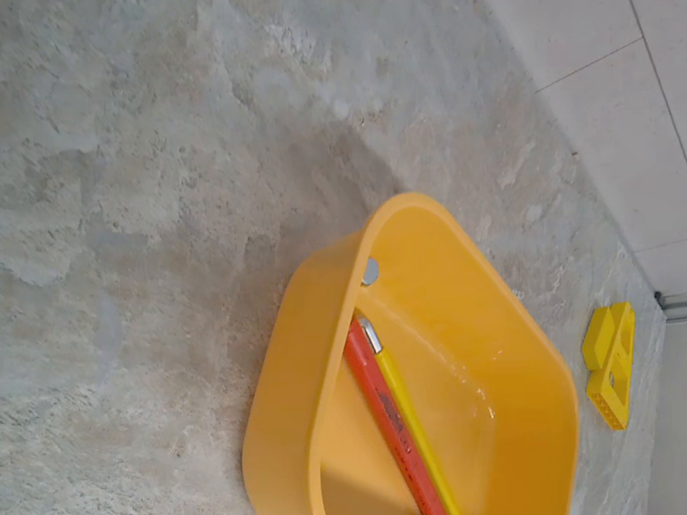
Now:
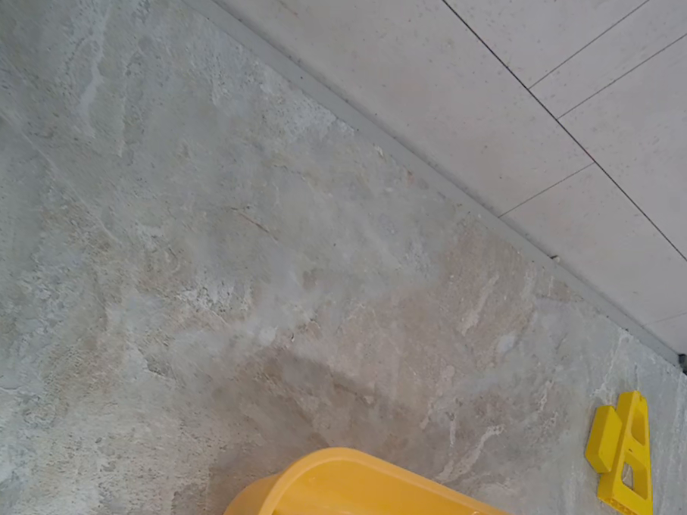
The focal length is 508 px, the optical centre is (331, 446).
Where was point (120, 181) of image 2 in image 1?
out of view
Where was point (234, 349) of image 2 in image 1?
[311, 111]
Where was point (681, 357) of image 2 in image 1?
[657, 294]
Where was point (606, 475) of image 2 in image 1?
[596, 372]
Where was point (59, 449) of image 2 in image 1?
[145, 142]
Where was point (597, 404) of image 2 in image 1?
[595, 306]
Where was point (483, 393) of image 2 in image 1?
[511, 255]
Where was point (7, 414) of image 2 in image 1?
[96, 79]
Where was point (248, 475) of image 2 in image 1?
[314, 249]
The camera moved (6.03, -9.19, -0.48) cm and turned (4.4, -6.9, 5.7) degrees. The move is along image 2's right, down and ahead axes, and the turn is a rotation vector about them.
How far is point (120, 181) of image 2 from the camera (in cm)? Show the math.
In image 1: out of view, so can't triangulate
Estimated depth ≈ 24.8 cm
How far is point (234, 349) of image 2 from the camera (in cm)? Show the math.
In image 1: (311, 111)
Lens distortion: small, but non-square pixels can throw off triangulation
Estimated depth ≈ 27.9 cm
